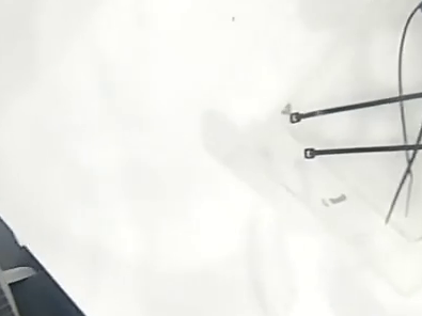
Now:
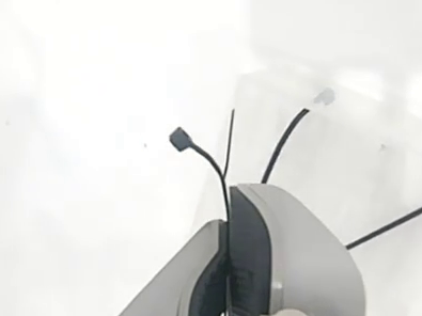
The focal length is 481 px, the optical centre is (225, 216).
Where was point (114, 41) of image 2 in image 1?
out of view
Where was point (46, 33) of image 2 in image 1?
out of view
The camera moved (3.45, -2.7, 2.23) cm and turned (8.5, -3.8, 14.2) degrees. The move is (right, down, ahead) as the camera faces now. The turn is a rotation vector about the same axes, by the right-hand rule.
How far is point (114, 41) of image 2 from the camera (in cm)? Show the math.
Match in image 1: out of view, so can't triangulate
Depth by eye ~ 19.7 cm
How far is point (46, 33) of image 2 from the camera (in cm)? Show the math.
Match in image 1: out of view, so can't triangulate
Depth by eye ~ 20.8 cm
